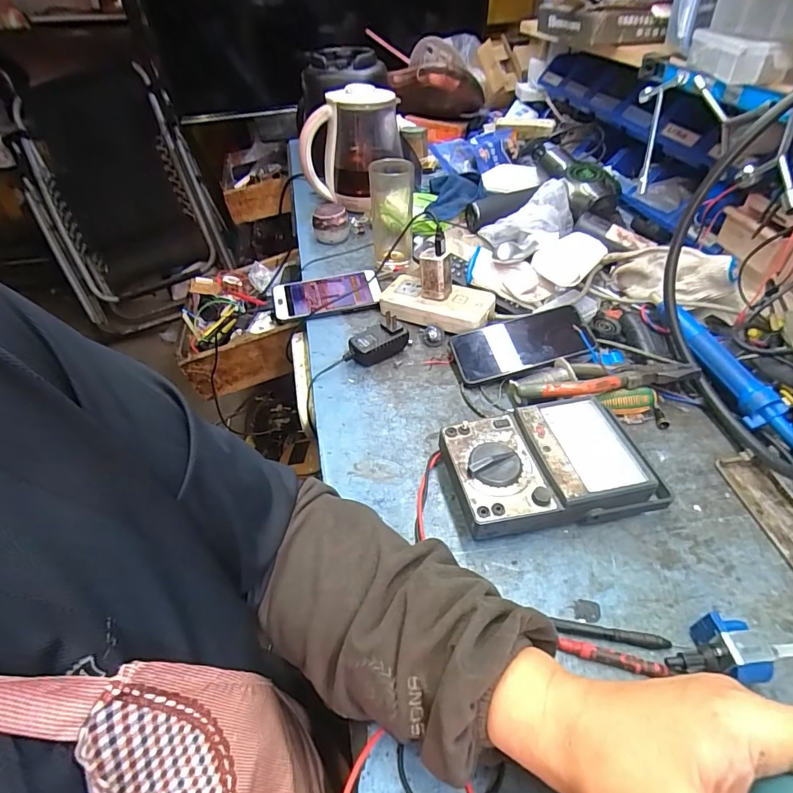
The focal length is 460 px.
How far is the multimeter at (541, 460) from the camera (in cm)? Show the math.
Edge pixels: (453, 487), (643, 456)
True span parallel to the image plane ≈ 18.1 cm
Apparent span = √((643 − 453)² + (487 − 456)²) = 193 px
Depth = focal length × true span / apparent span = 460 × 18.1 / 193 = 43.1 cm
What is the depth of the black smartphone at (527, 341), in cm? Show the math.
Edge pixels: (453, 361), (583, 324)
True span parallel to the image plane ≈ 16.3 cm
Apparent span = √((583 − 453)² + (361 − 324)²) = 135 px
Depth = focal length × true span / apparent span = 460 × 16.3 / 135 = 55.5 cm
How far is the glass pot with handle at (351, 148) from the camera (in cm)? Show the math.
Edge pixels: (354, 83), (354, 212)
True span parallel to the image plane ≈ 23.9 cm
Apparent span = 212 − 83 = 129 px
Depth = focal length × true span / apparent span = 460 × 23.9 / 129 = 85.2 cm
